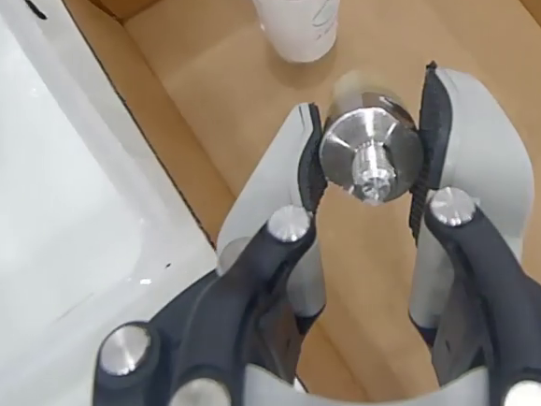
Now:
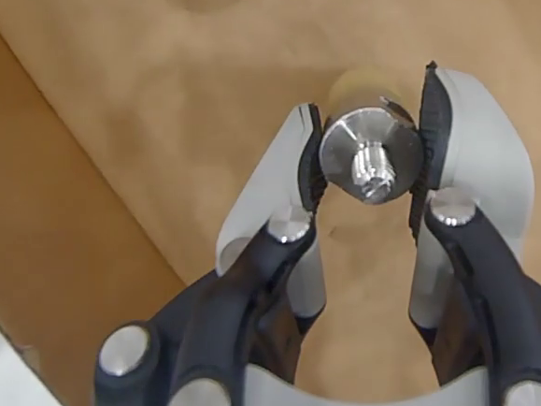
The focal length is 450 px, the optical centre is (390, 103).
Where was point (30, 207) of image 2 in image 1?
[210, 192]
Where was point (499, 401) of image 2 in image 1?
on the gripper
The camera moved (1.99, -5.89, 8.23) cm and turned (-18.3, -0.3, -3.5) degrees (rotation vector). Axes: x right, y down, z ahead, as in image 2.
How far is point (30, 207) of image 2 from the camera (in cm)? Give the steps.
Same point in image 1: (210, 192)
Lens distortion: too large to triangulate
Depth ≈ 12.1 cm
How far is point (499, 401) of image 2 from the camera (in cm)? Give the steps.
Same point in image 1: it moves with the camera, so can't triangulate
Depth ≈ 5.7 cm
